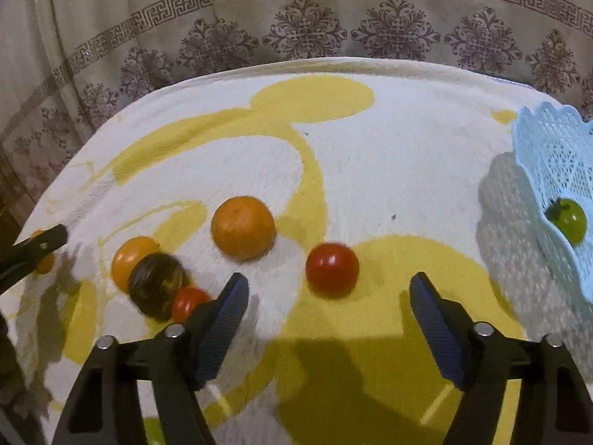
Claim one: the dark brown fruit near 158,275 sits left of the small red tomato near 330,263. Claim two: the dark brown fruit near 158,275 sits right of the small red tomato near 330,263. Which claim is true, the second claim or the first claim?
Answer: the first claim
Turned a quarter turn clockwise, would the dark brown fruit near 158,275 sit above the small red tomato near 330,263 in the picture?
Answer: yes
